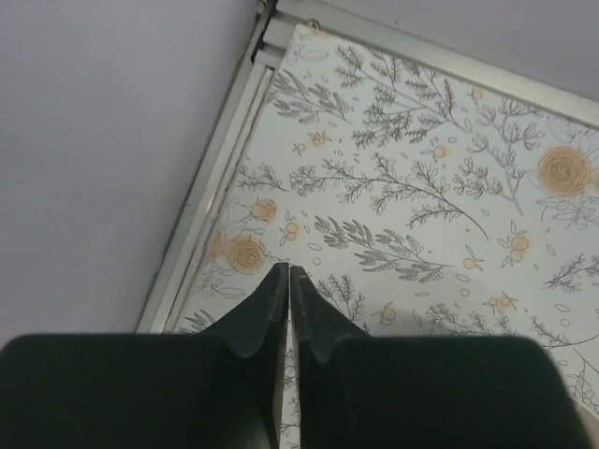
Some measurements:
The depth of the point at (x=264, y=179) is 11.4 in.
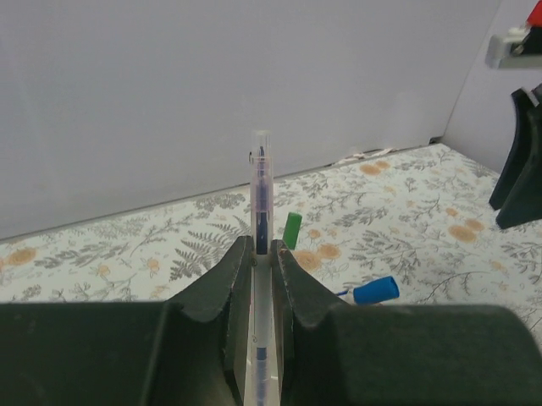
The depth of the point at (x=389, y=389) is 1.1 in.
